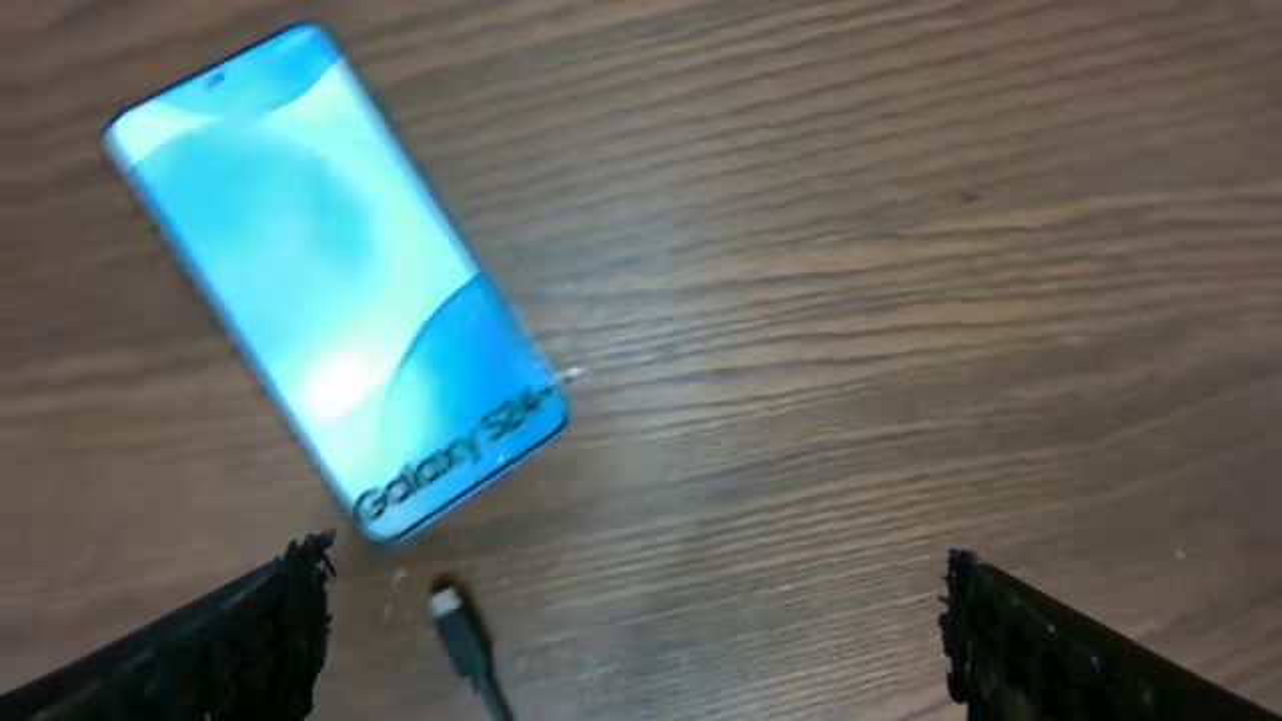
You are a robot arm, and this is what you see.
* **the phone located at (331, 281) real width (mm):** 73
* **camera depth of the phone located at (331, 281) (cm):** 20.3
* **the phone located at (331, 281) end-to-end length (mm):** 156
